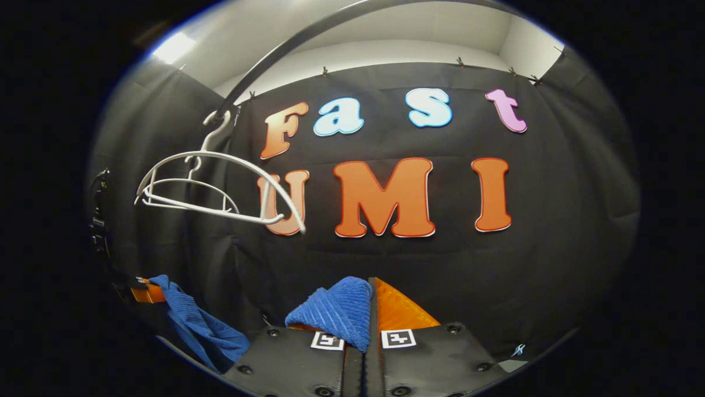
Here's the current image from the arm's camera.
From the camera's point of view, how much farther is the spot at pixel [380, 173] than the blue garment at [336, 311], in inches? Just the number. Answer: 25.2
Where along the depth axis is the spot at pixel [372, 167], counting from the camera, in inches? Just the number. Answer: 29.0
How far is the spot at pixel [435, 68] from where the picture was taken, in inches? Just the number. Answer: 28.4
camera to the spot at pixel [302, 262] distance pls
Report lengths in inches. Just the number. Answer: 31.0
